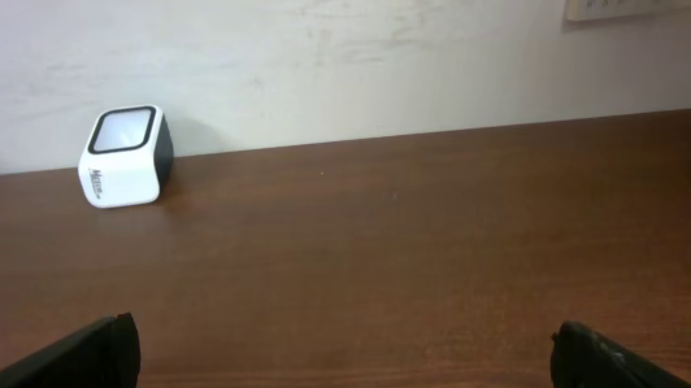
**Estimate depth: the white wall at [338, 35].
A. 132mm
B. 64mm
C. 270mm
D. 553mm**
D

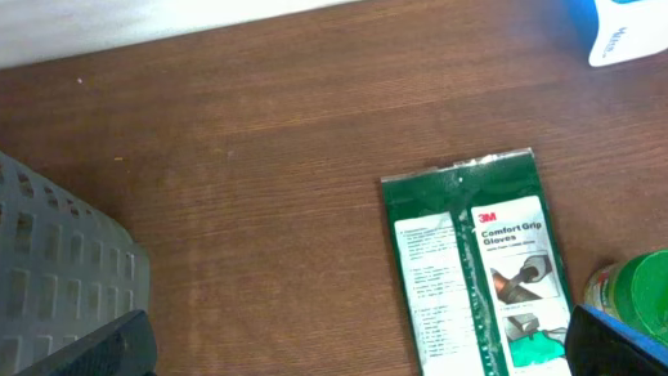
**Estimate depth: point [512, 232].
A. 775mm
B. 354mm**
B

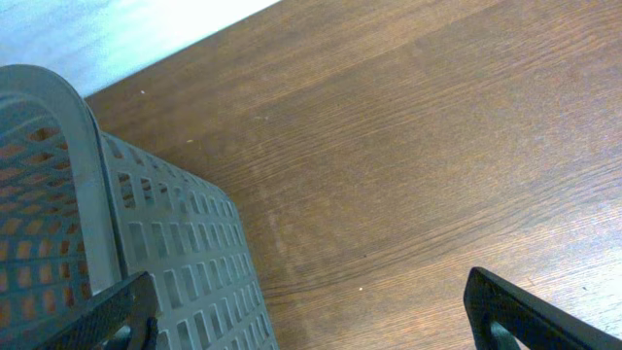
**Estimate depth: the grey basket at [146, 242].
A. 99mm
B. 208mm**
B

